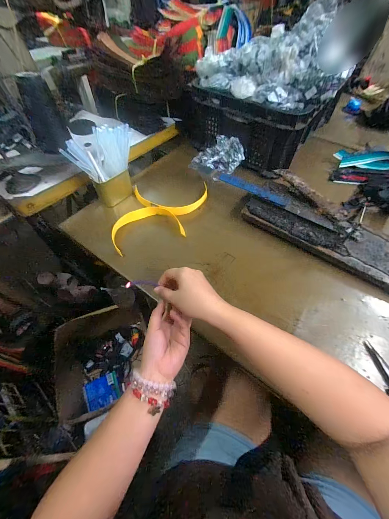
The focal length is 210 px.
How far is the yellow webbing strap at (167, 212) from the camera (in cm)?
56.5
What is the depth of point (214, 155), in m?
0.64
